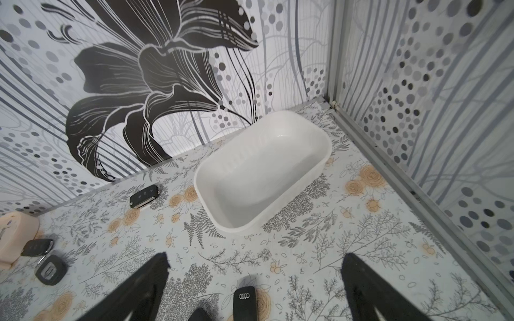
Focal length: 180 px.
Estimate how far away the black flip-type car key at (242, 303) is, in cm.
25.8
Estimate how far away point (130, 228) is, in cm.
39.0
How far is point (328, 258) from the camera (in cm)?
27.5
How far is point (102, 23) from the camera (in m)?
0.300
